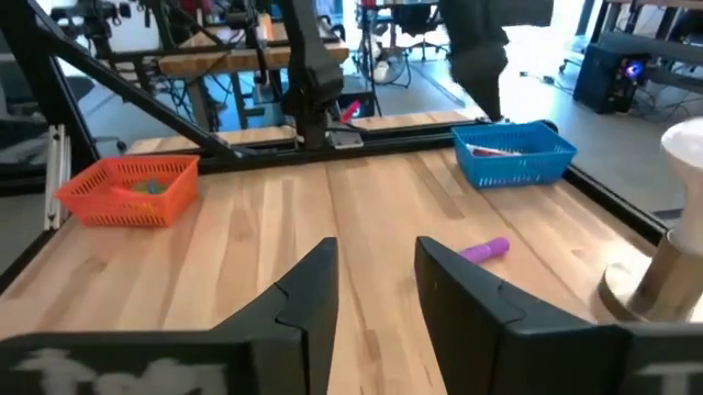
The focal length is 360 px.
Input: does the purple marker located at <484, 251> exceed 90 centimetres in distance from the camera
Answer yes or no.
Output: no
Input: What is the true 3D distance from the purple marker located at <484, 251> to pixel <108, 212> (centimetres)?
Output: around 46.9 centimetres
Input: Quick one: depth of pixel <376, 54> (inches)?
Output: around 146.4 inches
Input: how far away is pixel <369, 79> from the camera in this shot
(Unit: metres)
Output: around 3.390 metres
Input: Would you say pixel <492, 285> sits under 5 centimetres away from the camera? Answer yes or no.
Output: no
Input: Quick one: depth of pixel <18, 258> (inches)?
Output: around 17.0 inches
